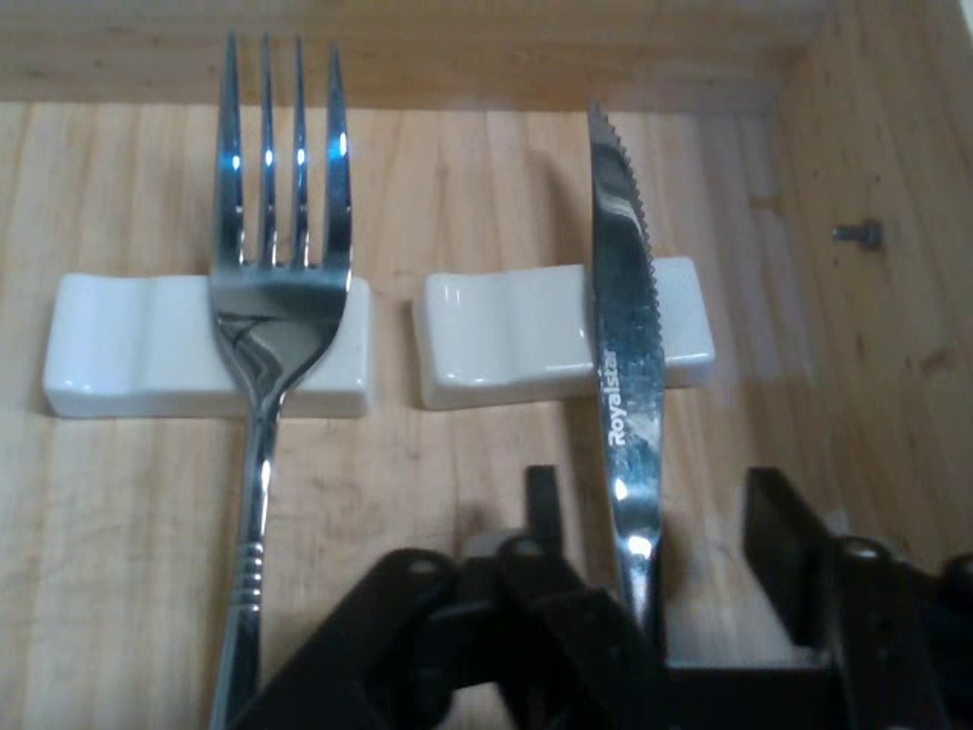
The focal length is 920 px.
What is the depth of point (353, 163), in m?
0.261
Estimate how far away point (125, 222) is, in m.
0.244
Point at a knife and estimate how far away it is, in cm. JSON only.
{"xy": [630, 358], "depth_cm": 22.4}
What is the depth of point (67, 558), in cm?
21.1
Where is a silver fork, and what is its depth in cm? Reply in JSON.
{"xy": [278, 311], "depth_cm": 21.4}
